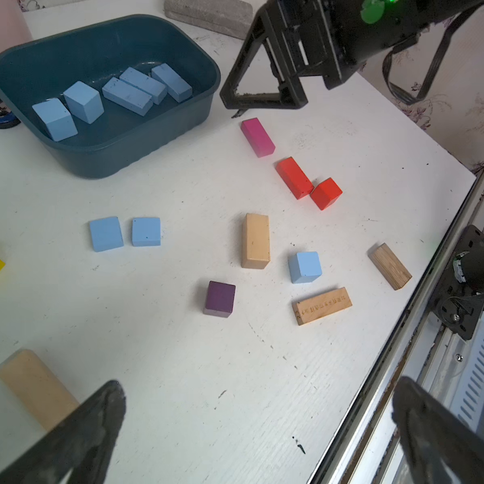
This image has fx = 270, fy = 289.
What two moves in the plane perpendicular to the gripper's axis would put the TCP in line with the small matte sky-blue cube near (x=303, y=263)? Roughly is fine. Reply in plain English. It's 5 cm right and 9 cm down.
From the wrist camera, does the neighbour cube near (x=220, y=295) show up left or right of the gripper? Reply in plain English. Left, no doubt.
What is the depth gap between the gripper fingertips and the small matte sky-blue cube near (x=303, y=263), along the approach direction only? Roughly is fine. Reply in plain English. Around 23 cm to go.
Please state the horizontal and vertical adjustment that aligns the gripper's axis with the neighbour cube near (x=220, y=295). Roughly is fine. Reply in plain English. Shift 4 cm left and 10 cm down.
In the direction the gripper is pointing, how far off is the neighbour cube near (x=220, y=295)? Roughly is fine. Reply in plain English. The neighbour cube near (x=220, y=295) is 17 cm ahead.
